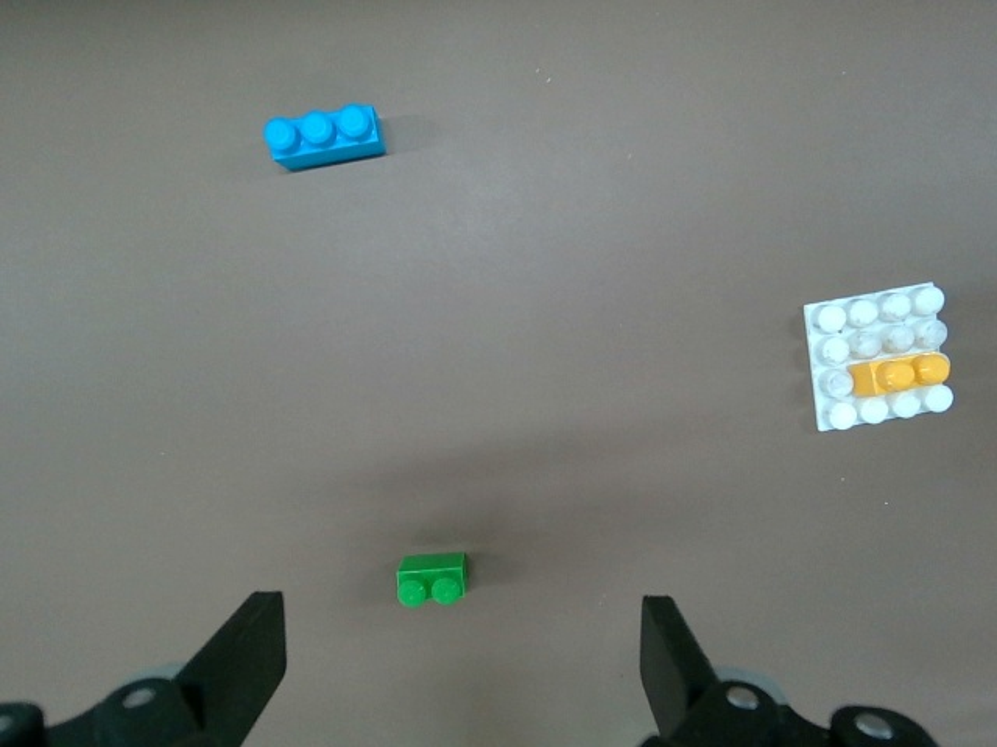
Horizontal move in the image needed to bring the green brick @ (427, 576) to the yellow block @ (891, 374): right.
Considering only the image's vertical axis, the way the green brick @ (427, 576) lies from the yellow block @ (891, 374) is down.
